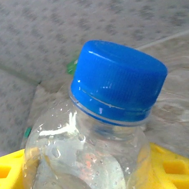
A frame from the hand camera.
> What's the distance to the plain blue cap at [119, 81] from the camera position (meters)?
0.062 meters
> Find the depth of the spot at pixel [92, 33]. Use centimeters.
54.3 centimeters
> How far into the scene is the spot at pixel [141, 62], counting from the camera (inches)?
2.7 inches
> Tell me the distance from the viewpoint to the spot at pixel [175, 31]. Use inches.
19.1 inches
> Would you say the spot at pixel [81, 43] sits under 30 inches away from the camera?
yes
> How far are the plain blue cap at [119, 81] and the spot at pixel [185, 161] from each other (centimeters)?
4.6 centimeters
